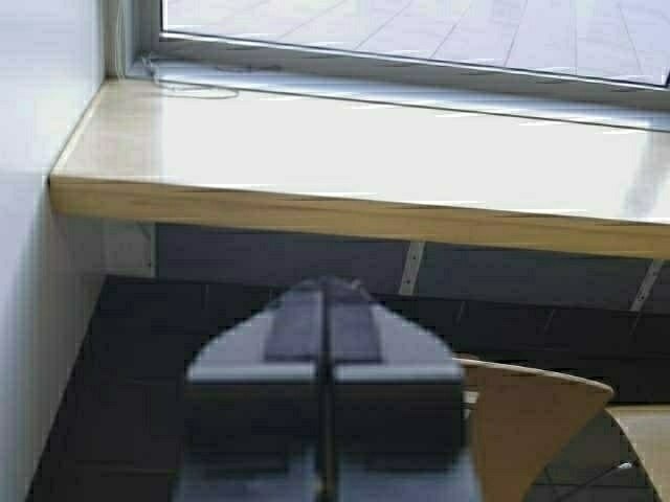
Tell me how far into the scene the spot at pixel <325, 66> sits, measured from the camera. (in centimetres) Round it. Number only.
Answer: 188
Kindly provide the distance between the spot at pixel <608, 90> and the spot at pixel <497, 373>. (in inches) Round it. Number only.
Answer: 56
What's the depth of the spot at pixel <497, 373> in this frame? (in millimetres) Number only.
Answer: 818
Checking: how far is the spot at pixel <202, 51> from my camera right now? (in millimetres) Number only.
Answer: 1867
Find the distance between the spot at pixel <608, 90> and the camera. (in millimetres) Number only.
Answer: 1950
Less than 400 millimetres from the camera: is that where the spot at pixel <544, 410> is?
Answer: nope
